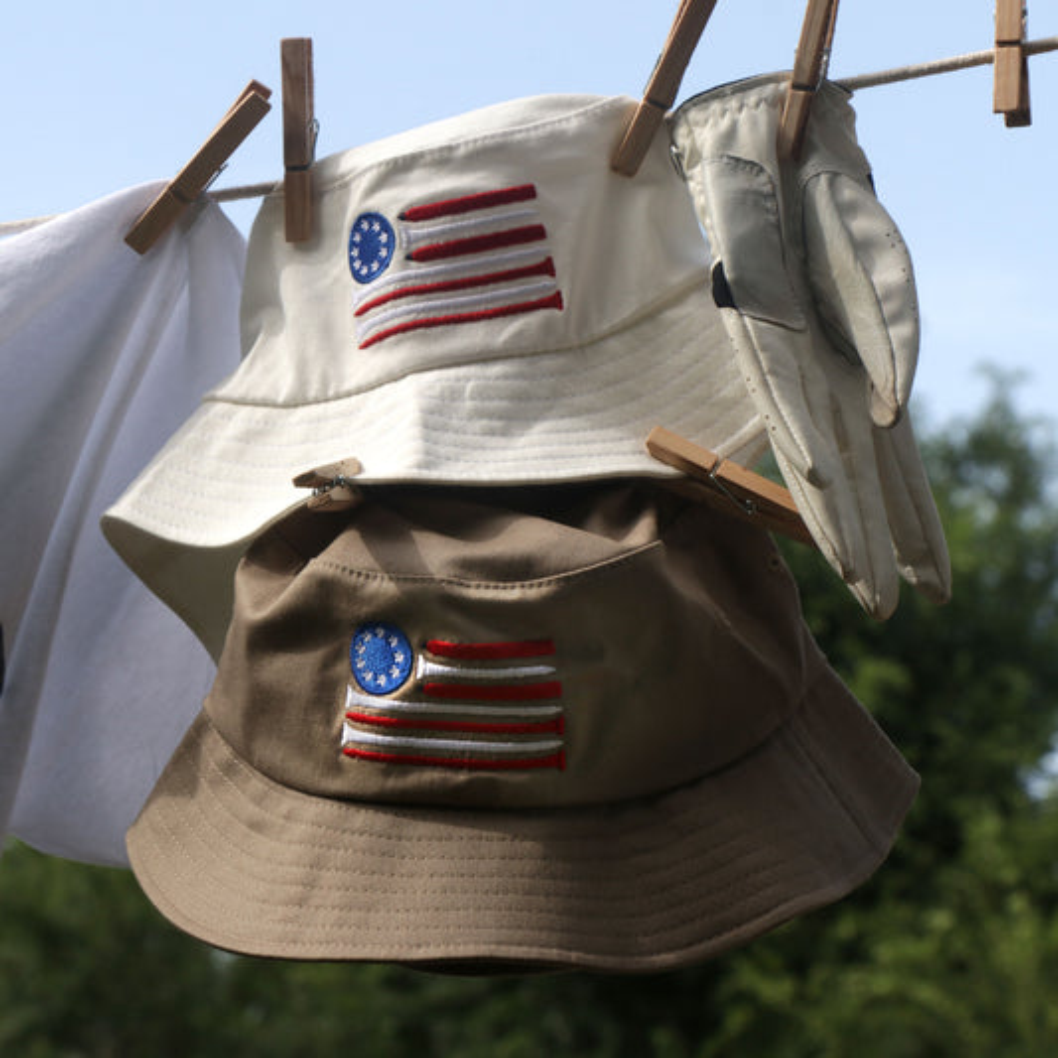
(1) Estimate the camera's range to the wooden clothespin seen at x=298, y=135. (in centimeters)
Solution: 91.4
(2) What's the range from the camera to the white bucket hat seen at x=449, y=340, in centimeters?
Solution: 86.7
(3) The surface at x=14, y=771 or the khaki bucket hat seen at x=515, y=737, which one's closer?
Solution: khaki bucket hat seen at x=515, y=737
